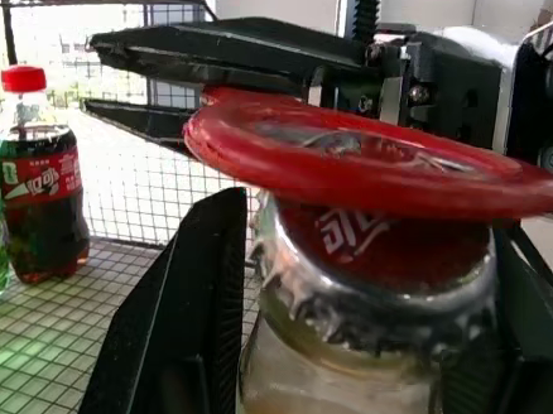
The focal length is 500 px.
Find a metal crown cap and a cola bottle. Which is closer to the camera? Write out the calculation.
Metal crown cap: at (379, 284), depth ≈ 6.1 cm
Cola bottle: at (34, 145), depth ≈ 34.3 cm
Compare the depths: 6.1 < 34.3
Closer to the camera: metal crown cap
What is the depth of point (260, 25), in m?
0.117
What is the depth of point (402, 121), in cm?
12.8
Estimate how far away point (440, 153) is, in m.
0.078
